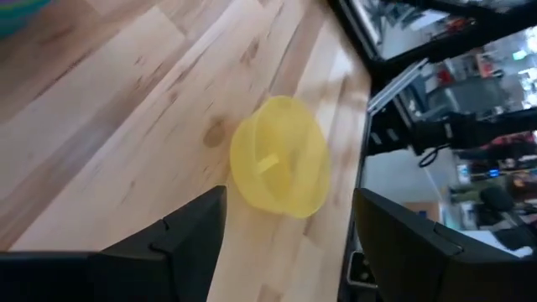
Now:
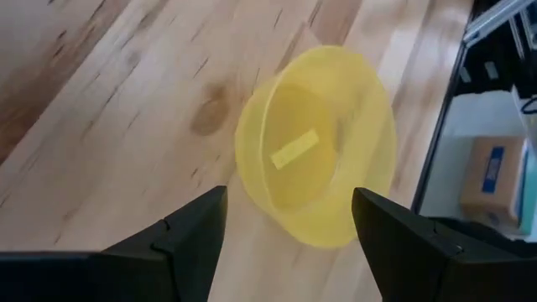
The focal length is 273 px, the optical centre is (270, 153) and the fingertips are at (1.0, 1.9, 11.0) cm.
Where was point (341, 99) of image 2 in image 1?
[292, 136]
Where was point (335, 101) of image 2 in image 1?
[288, 136]
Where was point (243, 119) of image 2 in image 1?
[235, 138]
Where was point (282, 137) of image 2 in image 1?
[261, 153]
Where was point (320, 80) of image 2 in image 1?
[279, 121]
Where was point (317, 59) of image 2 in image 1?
[279, 104]
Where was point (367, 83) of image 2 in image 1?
[308, 127]
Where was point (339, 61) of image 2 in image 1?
[291, 107]
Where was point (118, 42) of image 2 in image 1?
[166, 86]
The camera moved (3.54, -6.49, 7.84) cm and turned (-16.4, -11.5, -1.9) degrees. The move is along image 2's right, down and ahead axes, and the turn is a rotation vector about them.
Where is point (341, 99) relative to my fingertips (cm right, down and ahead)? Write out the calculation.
Match in image 1: (292, 136)
Lens distortion: small
Corrected for the turn = (292, 136) rotated by (16.4, 11.5, 1.9) degrees = (354, 53)
Shift in y = 53 − 99 = -46 px
Pixels from centre = 53 − 153 = -100 px
Depth = (focal length × move down − pixels from centre × move ahead) ÷ shift = (273 × (-6.49) − (-100) × 7.84) ÷ (-46) = (-1771.77 − (-784)) ÷ (-46) = -987.77 ÷ (-46) = 21.5 cm
Right of the camera = (x − centre x) × depth ÷ focal length = (341 − 270) × 21.5 ÷ 273 = 5.6 cm
Down from the camera = (y − centre y) × depth ÷ focal length = (99 − 153) × 21.5 ÷ 273 = -4.3 cm
Offset = (right, down, depth) − fingertips = (5.6, -4.3, 21.5) − (1.0, 1.9, 11.0) = (4.6, -6.2, 10.5) cm
Between the fingers? no
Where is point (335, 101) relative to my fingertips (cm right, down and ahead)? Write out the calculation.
Match in image 1: (288, 136)
Lens distortion: small
Corrected for the turn = (288, 136) rotated by (16.4, 11.5, 1.9) degrees = (350, 53)
Shift in y = 53 − 101 = -48 px
Pixels from centre = 53 − 153 = -100 px
Depth = (focal length × move down − pixels from centre × move ahead) ÷ shift = (273 × (-6.49) − (-100) × 7.84) ÷ (-48) = (-1771.77 − (-784)) ÷ (-48) = -987.77 ÷ (-48) = 20.6 cm
Right of the camera = (x − centre x) × depth ÷ focal length = (335 − 270) × 20.6 ÷ 273 = 4.9 cm
Down from the camera = (y − centre y) × depth ÷ focal length = (101 − 153) × 20.6 ÷ 273 = -3.9 cm
Offset = (right, down, depth) − fingertips = (4.9, -3.9, 20.6) − (1.0, 1.9, 11.0) = (3.9, -5.8, 9.6) cm
Between the fingers? no
